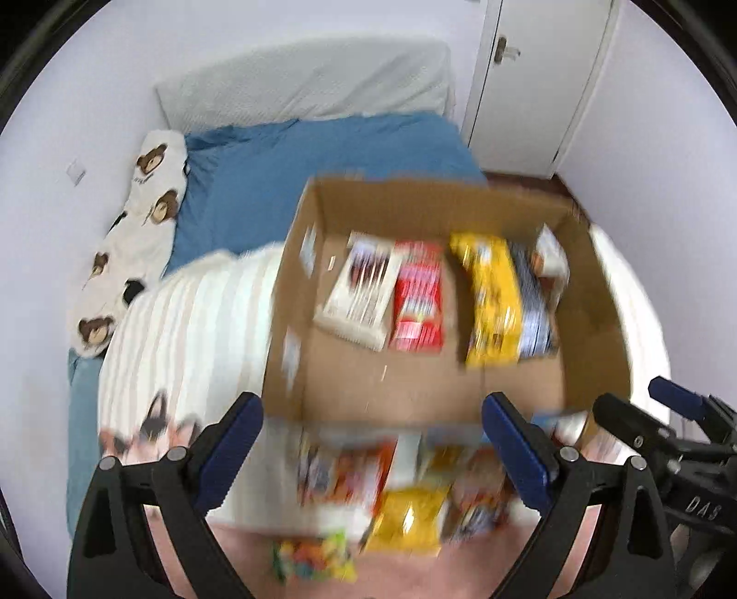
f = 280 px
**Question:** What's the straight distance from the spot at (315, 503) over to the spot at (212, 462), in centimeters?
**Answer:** 22.4 cm

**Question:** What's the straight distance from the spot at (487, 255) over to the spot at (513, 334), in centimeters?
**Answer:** 9.7 cm

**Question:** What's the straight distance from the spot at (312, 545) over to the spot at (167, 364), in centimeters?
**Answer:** 26.6 cm

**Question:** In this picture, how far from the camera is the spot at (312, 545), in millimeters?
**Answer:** 217 mm

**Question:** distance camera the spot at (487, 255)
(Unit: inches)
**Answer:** 12.0 in

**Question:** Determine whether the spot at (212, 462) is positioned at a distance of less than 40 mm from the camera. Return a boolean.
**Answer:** false

